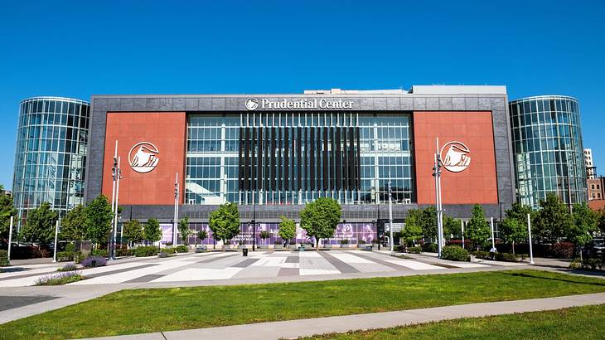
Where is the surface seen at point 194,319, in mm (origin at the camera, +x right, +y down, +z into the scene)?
(-2890, 3997, 11562)

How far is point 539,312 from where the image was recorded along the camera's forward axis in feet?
38.7

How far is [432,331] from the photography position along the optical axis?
9531 millimetres

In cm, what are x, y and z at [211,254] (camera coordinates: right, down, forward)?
(-1172, 1086, 5588)

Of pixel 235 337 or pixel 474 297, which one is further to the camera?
pixel 474 297

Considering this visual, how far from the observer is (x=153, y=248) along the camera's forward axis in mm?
51969

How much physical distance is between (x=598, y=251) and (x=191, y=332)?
41.3 metres

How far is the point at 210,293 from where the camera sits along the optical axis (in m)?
17.6

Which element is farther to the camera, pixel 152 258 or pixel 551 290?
pixel 152 258

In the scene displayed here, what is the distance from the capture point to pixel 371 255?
161 feet

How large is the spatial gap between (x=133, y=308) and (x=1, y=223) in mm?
20254

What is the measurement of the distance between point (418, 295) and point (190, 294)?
8.79 m

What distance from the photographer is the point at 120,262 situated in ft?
127

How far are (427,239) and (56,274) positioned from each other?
64510mm

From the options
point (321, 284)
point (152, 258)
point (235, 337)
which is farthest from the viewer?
point (152, 258)

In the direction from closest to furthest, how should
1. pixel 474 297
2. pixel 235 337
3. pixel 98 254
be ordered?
pixel 235 337 → pixel 474 297 → pixel 98 254

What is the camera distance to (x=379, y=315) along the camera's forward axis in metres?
11.9

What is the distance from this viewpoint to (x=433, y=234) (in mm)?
66188

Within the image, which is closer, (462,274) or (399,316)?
(399,316)

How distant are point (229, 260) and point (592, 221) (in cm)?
3761

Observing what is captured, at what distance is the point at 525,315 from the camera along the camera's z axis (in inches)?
445

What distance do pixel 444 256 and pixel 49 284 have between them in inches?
1262

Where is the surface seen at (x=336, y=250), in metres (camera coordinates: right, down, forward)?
(5.59, 13.32, 72.06)
